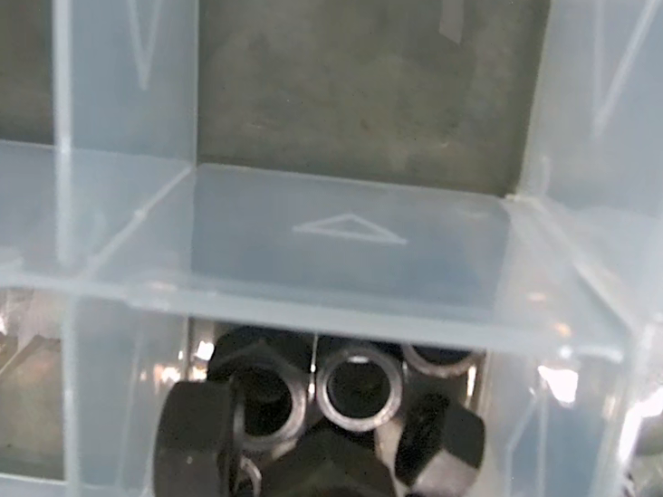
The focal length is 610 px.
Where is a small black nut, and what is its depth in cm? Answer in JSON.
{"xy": [442, 441], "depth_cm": 11.5}
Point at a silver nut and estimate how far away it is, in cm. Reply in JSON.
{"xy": [358, 380], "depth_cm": 12.2}
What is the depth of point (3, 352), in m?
0.14
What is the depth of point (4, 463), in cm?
14.0
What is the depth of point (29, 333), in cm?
13.4
